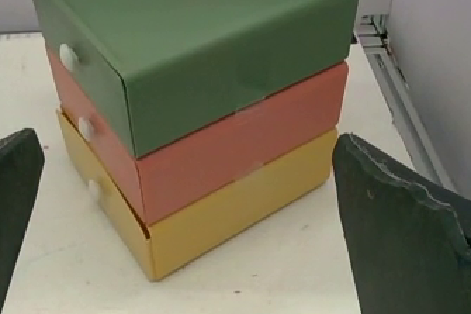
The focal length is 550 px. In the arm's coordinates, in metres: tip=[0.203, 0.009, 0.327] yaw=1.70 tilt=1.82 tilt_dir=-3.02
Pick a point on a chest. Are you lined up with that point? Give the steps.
Chest: at (194, 90)
Where the gripper would land if lowered straight down: below the picture
Gap right in the picture ~ -0.009 m
Gap up in the picture ~ 0.185 m
Picture right, in the arm's axes = (cos(yaw), sin(yaw)) = (cos(1.70), sin(1.70)) = (-0.129, 0.992)
Picture up, in the arm's axes = (-sin(yaw), cos(yaw)) = (-0.992, -0.129)
Move = gap right * picture right + gap up * picture up = -0.009 * (-0.129, 0.992) + 0.185 * (-0.992, -0.129) = (-0.182, -0.033) m
Goal = tip + move = (0.203, 0.009) + (-0.182, -0.033) = (0.021, -0.024) m
Length of the move = sqrt((-0.182)**2 + (-0.033)**2) = 0.185 m
Lined up (within 0.02 m)? 0.185 >= 0.02, so no
